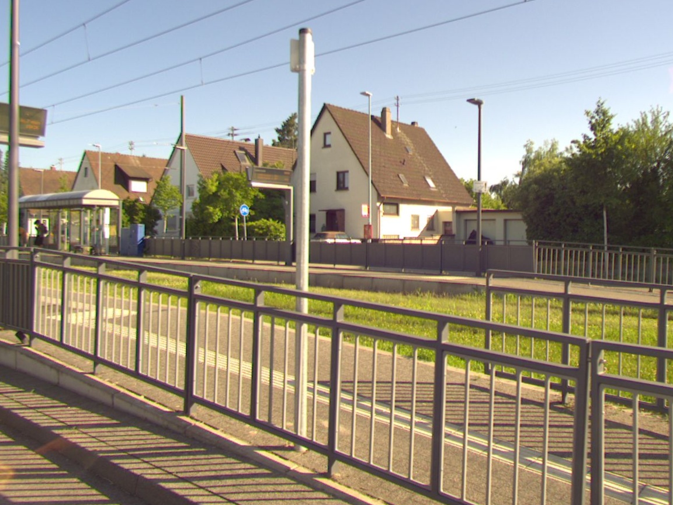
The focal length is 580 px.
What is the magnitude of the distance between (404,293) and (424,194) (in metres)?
28.0

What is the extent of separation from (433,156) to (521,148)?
90.0ft

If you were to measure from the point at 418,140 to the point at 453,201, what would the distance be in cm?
651

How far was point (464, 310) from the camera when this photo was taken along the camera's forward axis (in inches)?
400

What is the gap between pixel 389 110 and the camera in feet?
148

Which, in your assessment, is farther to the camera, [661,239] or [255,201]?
[255,201]

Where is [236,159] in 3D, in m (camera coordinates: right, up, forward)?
(-9.17, 8.45, 55.13)

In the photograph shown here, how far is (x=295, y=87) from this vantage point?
349 cm

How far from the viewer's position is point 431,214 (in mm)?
41300

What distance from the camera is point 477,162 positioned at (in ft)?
49.8

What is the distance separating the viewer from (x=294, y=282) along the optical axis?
53.8 feet

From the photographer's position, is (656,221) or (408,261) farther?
(656,221)

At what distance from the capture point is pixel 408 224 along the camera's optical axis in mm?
39469

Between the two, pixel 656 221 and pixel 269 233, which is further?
pixel 269 233

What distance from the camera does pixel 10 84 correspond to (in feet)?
23.4

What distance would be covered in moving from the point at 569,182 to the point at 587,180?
3651mm

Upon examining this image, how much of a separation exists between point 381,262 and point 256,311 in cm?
790

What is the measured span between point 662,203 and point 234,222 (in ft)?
72.1

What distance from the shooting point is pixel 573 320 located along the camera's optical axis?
893 centimetres

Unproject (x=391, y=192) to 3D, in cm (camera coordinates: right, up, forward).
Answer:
(362, 385, 3798)

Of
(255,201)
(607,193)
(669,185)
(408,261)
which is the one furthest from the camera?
(255,201)

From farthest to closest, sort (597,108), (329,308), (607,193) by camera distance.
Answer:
1. (607,193)
2. (597,108)
3. (329,308)

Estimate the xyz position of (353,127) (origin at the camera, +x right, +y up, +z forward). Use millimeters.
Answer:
(1206, 8523, 40700)
